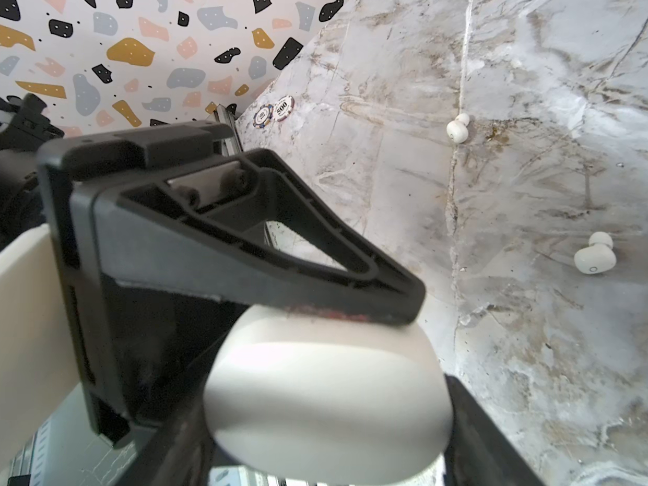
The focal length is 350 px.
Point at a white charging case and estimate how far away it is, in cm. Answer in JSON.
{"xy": [328, 406], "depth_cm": 8.0}
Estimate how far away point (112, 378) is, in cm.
10.0
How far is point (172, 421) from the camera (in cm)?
7.7
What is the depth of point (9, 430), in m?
0.086
